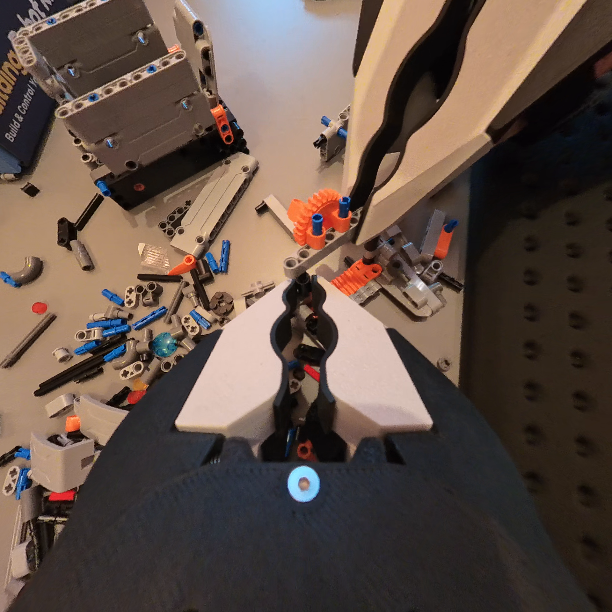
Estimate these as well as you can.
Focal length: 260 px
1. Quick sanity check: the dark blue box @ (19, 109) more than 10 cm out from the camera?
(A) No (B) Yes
(B) Yes
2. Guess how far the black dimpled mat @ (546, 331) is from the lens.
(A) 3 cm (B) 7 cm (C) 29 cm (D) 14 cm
(D) 14 cm
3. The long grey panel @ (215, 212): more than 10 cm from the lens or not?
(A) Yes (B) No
(A) Yes
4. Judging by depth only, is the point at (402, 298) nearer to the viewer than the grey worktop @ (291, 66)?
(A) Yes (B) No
(A) Yes
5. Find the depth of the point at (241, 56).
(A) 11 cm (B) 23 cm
(B) 23 cm
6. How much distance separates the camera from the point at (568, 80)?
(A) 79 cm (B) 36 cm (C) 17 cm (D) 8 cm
(D) 8 cm
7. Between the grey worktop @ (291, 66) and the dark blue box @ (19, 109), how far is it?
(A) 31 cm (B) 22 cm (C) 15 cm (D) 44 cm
(B) 22 cm
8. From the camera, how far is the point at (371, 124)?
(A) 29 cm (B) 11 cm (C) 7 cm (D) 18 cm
(B) 11 cm
